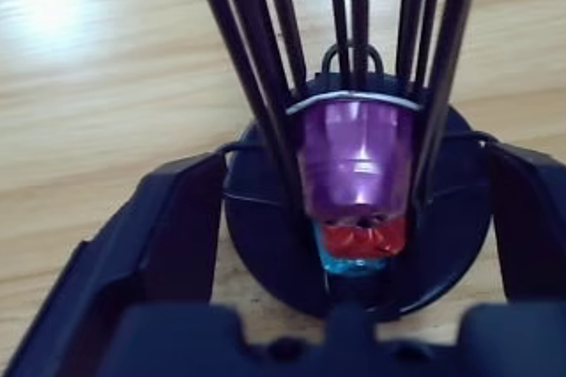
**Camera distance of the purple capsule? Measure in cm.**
11.4 cm

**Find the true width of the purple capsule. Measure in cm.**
2.6 cm

